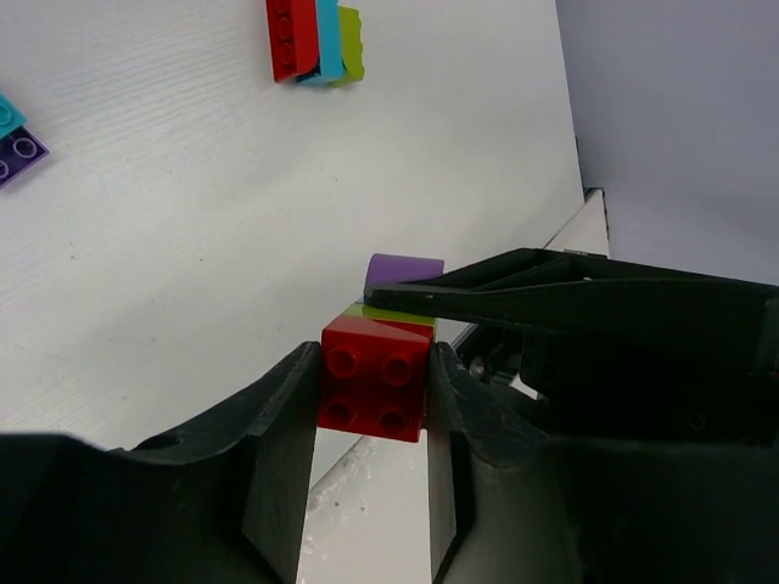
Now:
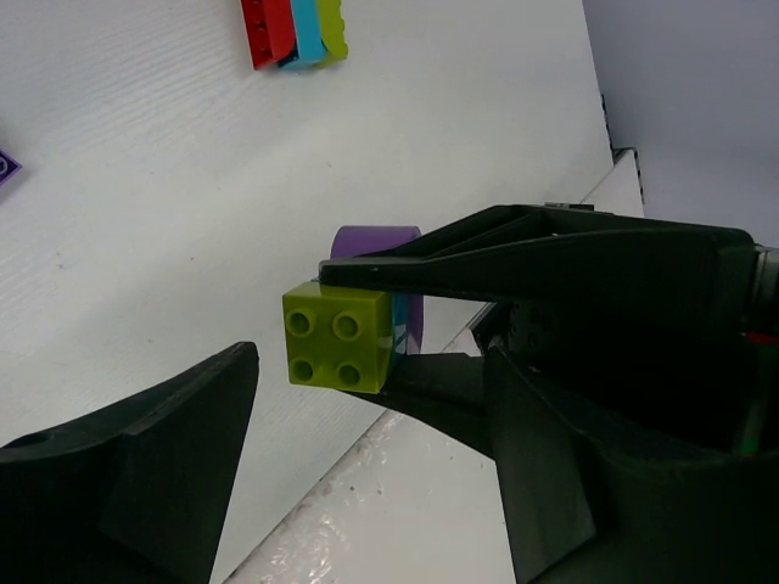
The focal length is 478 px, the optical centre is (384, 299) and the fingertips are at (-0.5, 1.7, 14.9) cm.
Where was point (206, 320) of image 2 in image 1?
[211, 325]
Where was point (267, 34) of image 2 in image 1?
[293, 49]
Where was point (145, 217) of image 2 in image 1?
[159, 215]
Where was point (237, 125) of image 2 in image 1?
[254, 133]
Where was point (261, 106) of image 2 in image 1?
[277, 118]
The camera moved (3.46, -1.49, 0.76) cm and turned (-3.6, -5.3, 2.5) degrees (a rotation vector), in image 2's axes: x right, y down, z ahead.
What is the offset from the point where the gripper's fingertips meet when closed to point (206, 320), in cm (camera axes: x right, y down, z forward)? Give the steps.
Match in image 1: (211, 325)
Lens distortion: small
Without the rotation = (211, 325) rotated by (3.6, 5.3, -2.5) degrees = (260, 301)
Parallax in x = 260 - 206 = 54 px
Pixels from centre = 260 - 384 = -124 px
Depth = (focal length * move right - pixels from centre * move ahead) / parallax = (478 * 3.46 - (-124) * 0.76) / 54 = (1653.88 - (-94.24)) / 54 = 1748.12 / 54 = 32.4 cm
Right of the camera = (x - centre x) * depth / focal length = (206 - 384) * 32.4 / 478 = -12.1 cm
Down from the camera = (y - centre y) * depth / focal length = (320 - 299) * 32.4 / 478 = 1.4 cm
From the fingertips = (right, down, depth) - fingertips = (-12.1, 1.4, 32.4) - (-0.5, 1.7, 14.9) = (-11.6, -0.3, 17.5) cm
Would closing now pinch that exact spot? no
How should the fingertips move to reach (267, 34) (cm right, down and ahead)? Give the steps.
Match in image 1: (293, 49)
Lens distortion: small
Without the rotation = (293, 49) rotated by (3.6, 5.3, -2.5) degrees = (324, 17)
Parallax in x = 324 - 267 = 57 px
Pixels from centre = 324 - 384 = -60 px
Depth = (focal length * move right - pixels from centre * move ahead) / parallax = (478 * 3.46 - (-60) * 0.76) / 57 = (1653.88 - (-45.6)) / 57 = 1699.48 / 57 = 29.8 cm
Right of the camera ≈ -7.4 cm
Down from the camera ≈ -16.8 cm
From the fingertips = (right, down, depth) - fingertips = (-7.4, -16.8, 29.8) - (-0.5, 1.7, 14.9) = (-6.9, -18.5, 14.9) cm
Would closing now pinch that exact spot? no
